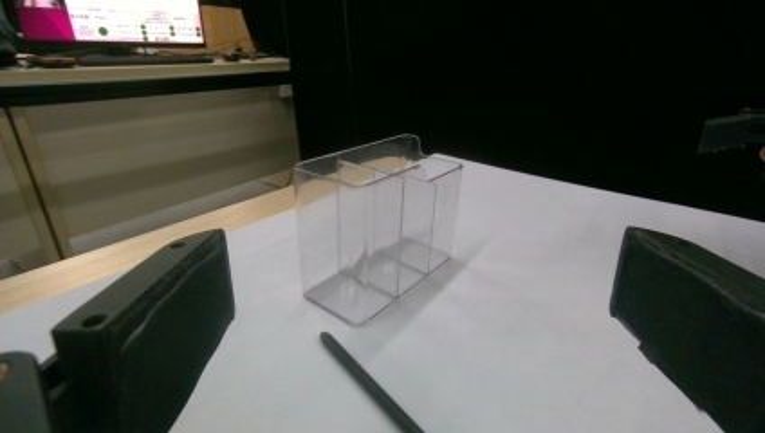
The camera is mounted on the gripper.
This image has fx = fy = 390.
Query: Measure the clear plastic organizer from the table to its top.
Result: 0.098 meters.
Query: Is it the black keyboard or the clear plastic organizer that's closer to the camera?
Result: The clear plastic organizer.
